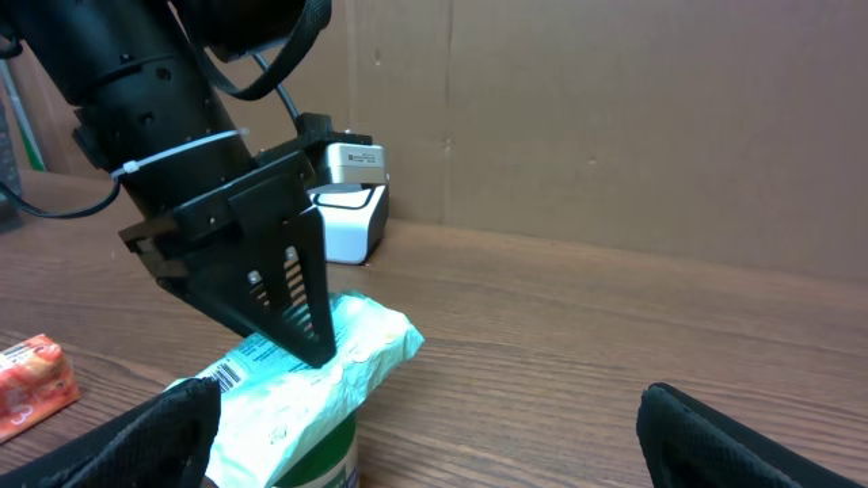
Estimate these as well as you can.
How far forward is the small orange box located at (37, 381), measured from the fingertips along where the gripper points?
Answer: 16.1 centimeters
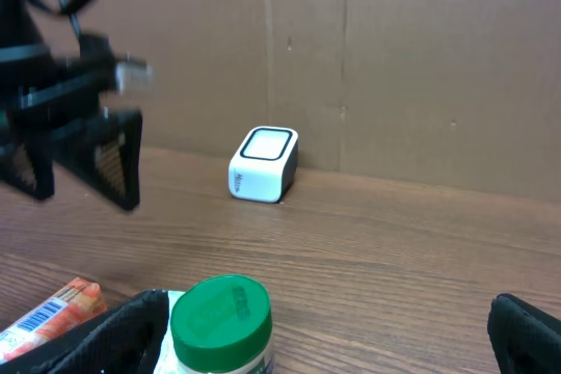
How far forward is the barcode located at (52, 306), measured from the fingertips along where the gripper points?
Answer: 12.4 centimeters
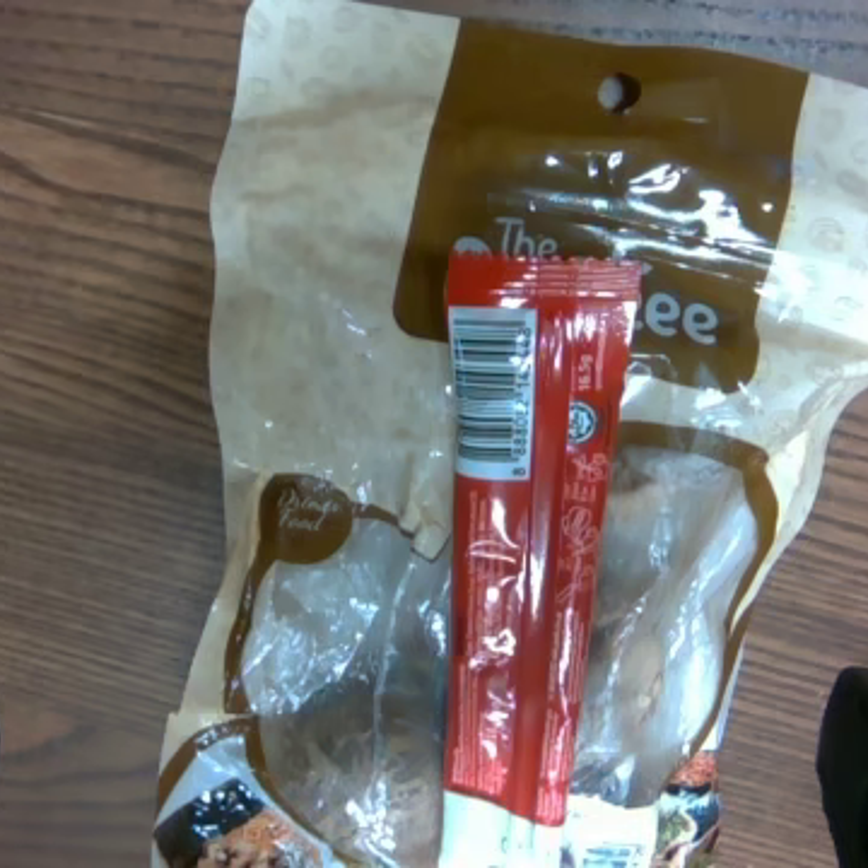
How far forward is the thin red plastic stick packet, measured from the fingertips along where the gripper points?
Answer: 6.4 centimeters
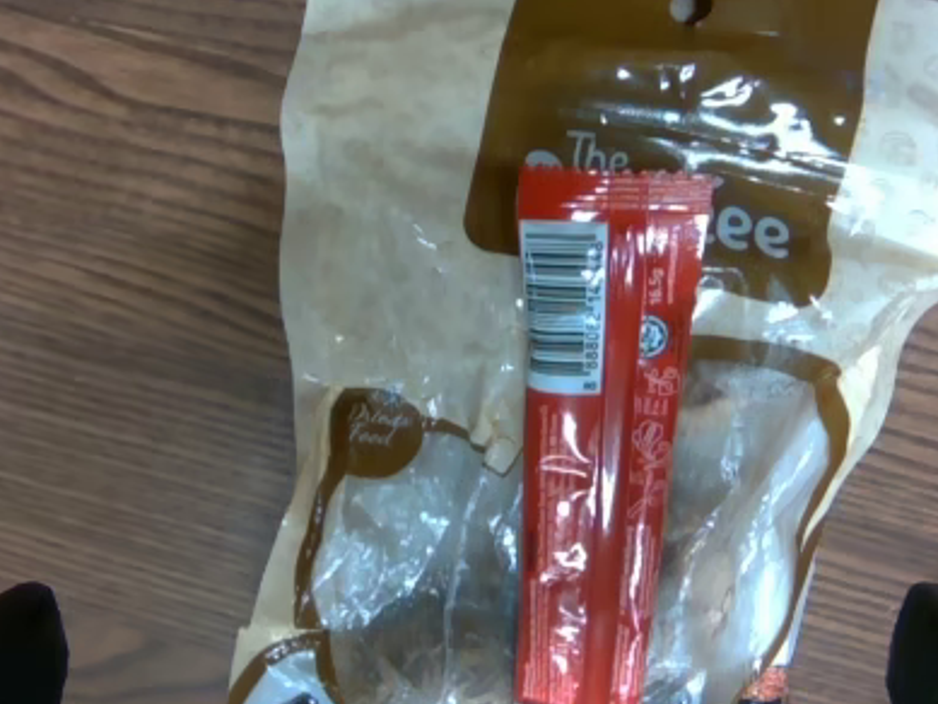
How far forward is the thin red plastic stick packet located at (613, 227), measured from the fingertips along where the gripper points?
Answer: 6.3 centimeters
